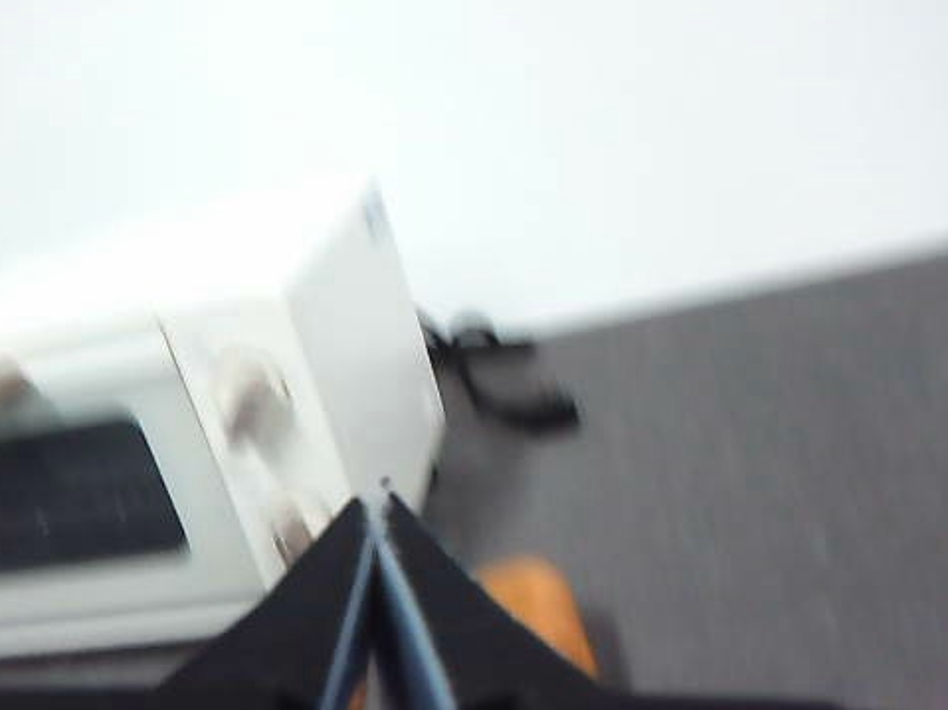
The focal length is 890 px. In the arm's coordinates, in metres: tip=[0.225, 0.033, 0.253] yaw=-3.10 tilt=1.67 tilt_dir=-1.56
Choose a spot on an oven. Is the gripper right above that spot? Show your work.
Oven: pixel (111, 469)
Where the gripper would land: below the image
Error right in the image: about -0.160 m
Error up in the image: about 0.304 m
Image right, in the arm's axes = (cos(yaw), sin(yaw)) = (cos(-3.10), sin(-3.10)) = (-0.999, -0.042)
Image up, in the arm's axes = (-sin(yaw), cos(yaw)) = (0.042, -0.999)
Move = error right * image right + error up * image up = -0.160 * (-0.999, -0.042) + 0.304 * (0.042, -0.999) = (0.173, -0.297) m
Target = tip + move = (0.225, 0.033) + (0.173, -0.297) = (0.398, -0.264) m
Distance to move = sqrt(0.173^2 + (-0.297)^2) = 0.344 m
Lined up (within 0.02 m)? 0.344 >= 0.02, so no
